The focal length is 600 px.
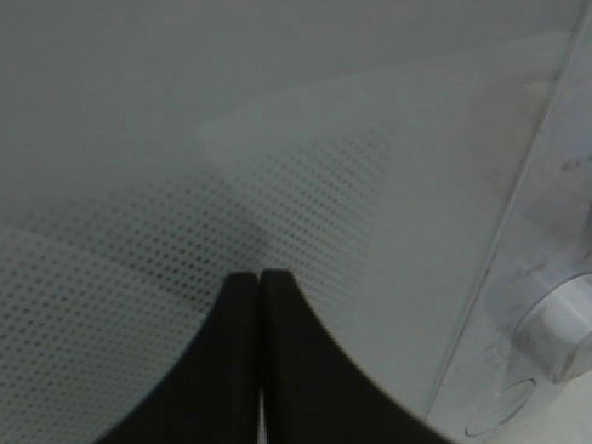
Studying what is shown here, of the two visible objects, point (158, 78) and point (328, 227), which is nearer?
point (158, 78)

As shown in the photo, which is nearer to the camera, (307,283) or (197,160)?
(197,160)

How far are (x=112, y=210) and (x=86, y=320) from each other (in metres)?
0.024

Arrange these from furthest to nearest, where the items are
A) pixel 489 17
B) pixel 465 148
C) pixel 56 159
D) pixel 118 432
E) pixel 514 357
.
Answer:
1. pixel 514 357
2. pixel 465 148
3. pixel 489 17
4. pixel 56 159
5. pixel 118 432

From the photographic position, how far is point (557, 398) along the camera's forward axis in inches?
12.28

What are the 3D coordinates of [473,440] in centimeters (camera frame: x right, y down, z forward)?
(7.7, 9.5, 27.5)

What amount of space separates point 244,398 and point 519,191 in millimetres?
114

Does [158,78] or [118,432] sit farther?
[158,78]

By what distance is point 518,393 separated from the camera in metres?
0.261

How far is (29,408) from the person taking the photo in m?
0.116

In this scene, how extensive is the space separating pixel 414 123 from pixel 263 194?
0.122 feet

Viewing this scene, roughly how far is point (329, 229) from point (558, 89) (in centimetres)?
6.5

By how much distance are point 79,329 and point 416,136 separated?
80mm

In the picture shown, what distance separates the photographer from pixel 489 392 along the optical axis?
0.244m

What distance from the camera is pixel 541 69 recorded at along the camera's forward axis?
0.460ft

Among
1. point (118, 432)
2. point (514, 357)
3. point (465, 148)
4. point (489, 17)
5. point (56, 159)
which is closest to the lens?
point (118, 432)

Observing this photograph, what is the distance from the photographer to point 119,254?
10.8 centimetres

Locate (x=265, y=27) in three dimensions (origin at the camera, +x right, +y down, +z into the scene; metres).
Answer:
(-0.005, -0.032, 0.098)

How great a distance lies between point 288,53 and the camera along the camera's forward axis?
10.3cm

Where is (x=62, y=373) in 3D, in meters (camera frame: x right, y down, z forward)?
(-0.045, 0.029, 0.115)

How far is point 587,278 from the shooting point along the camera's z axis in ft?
0.702

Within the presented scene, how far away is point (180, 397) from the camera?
3.01 inches

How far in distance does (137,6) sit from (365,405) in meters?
0.064
